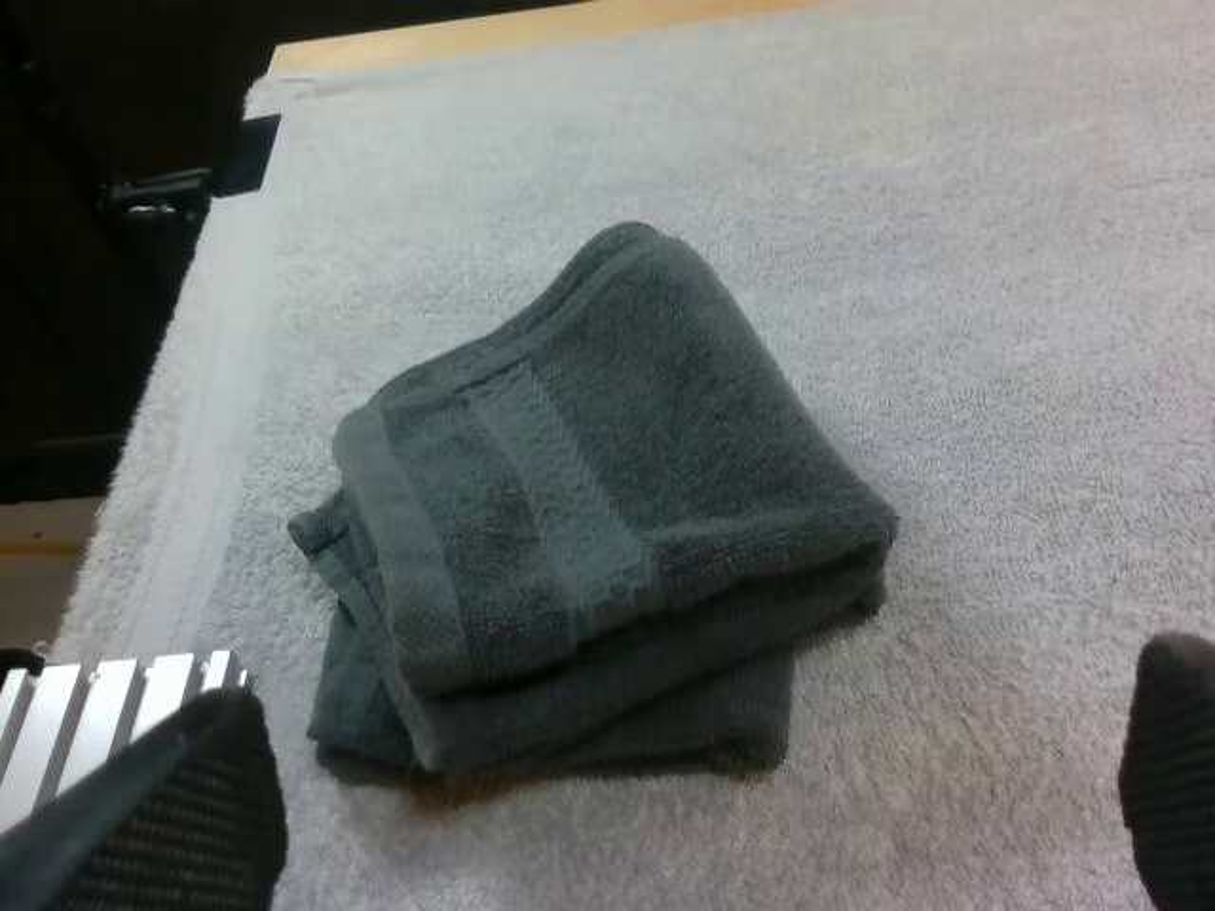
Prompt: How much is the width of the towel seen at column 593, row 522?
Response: 17.0 cm

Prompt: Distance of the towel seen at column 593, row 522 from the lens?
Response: 32.9 cm

